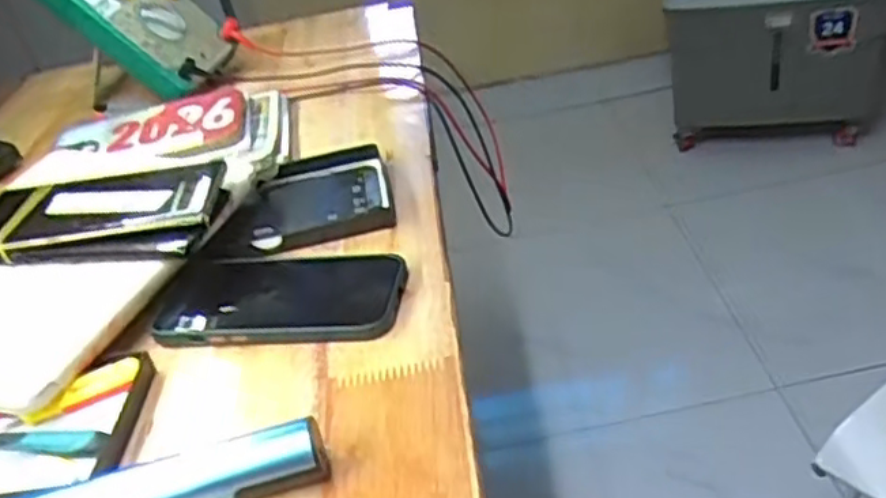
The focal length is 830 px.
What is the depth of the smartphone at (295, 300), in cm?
50.4
